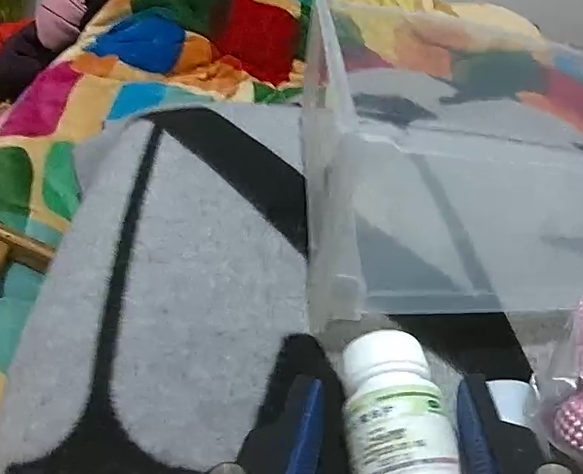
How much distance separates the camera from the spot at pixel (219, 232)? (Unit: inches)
about 7.5 inches
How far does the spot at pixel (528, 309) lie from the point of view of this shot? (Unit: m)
about 0.163 meters
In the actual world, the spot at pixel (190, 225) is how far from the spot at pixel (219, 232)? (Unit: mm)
about 14 millimeters
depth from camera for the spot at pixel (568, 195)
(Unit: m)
about 0.121 meters
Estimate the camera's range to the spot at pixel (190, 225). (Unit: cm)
about 19.3 centimeters
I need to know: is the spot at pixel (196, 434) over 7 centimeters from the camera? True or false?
true
